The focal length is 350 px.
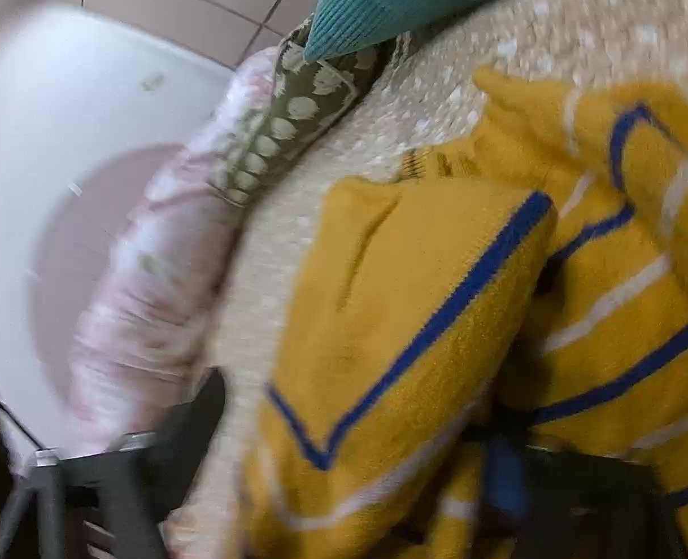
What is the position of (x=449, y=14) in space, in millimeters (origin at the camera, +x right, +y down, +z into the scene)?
(91, -225, 223)

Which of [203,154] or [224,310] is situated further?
[203,154]

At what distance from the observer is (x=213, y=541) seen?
0.293m

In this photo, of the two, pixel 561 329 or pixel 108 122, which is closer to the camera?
pixel 561 329

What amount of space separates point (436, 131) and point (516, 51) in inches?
3.36

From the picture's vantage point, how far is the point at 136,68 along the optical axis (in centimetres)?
156.5

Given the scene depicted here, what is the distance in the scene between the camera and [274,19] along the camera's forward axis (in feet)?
5.289

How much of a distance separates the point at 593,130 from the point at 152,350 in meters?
0.671

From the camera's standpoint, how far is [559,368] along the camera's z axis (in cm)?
8.9

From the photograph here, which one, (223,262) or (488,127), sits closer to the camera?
(488,127)

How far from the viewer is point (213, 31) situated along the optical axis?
167.8 cm

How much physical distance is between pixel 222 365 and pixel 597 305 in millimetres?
474

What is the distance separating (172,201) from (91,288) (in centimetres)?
95.9

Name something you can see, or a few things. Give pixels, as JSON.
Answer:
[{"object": "sweater", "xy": [401, 284]}]

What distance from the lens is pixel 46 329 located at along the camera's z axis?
3.414 ft

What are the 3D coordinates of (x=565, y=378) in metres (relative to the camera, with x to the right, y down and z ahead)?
(0.067, 0.030, 0.087)

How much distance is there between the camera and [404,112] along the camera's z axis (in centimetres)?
28.0

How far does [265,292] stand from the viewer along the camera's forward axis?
0.422m
